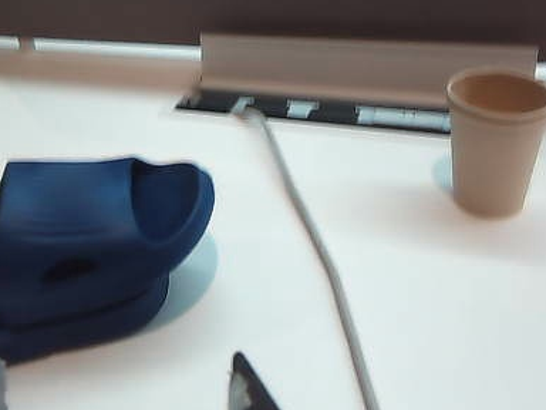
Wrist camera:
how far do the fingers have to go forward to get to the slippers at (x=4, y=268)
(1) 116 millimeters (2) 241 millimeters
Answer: 2
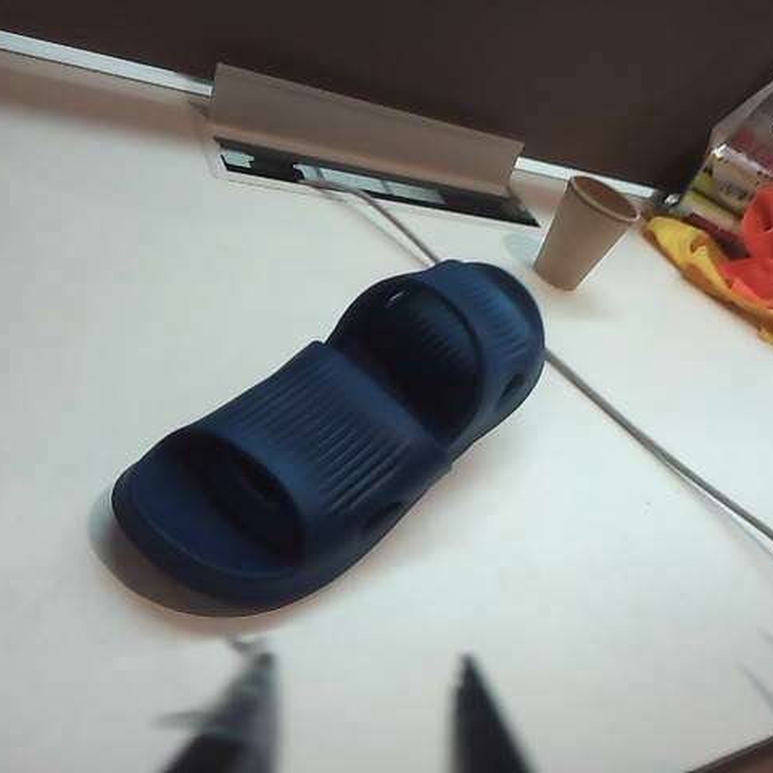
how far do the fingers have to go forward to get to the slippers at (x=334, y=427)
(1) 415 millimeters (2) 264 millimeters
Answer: 2
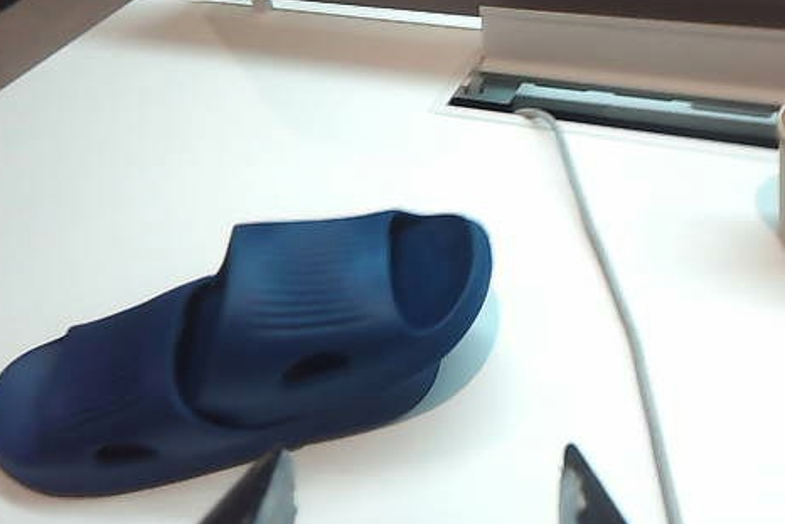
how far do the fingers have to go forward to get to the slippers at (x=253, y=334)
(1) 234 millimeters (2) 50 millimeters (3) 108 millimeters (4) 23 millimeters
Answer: 1
